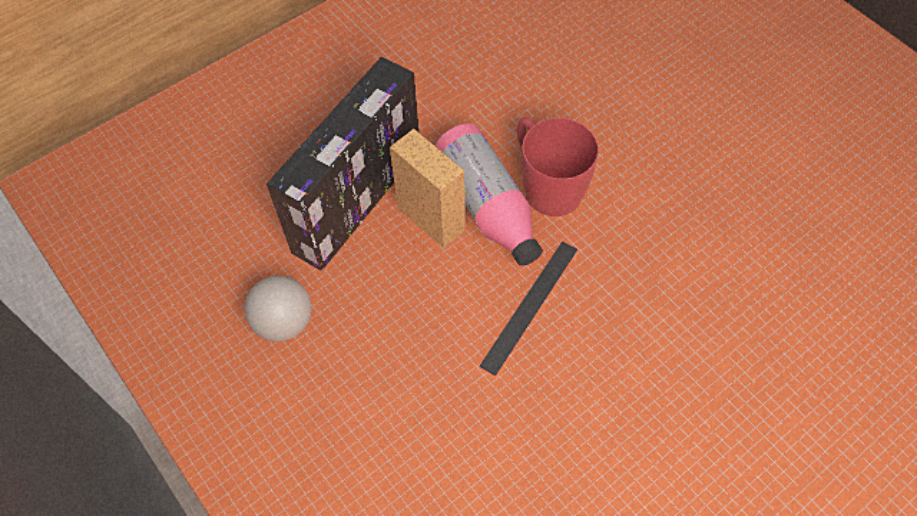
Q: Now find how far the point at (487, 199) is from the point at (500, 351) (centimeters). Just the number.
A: 16.0
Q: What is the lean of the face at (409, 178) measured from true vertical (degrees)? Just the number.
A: 0
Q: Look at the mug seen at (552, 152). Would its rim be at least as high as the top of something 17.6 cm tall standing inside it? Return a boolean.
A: false
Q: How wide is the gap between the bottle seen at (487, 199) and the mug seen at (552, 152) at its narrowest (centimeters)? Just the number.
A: 0.8
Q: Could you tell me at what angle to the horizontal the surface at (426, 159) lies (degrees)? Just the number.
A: 0
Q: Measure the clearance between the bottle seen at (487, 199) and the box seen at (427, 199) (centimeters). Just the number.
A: 0.8
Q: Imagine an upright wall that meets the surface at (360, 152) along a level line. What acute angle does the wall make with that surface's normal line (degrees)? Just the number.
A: 90
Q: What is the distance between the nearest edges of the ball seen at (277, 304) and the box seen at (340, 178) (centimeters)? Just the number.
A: 3.6
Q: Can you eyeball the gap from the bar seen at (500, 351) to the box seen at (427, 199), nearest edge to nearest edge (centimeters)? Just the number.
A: 9.8
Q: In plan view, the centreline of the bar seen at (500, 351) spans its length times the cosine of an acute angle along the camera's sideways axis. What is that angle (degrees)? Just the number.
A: 58
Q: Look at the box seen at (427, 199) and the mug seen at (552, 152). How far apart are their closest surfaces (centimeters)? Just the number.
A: 7.3
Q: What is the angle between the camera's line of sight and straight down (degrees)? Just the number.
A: 29
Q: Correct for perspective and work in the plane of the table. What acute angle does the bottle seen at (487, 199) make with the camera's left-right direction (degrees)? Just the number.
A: 63
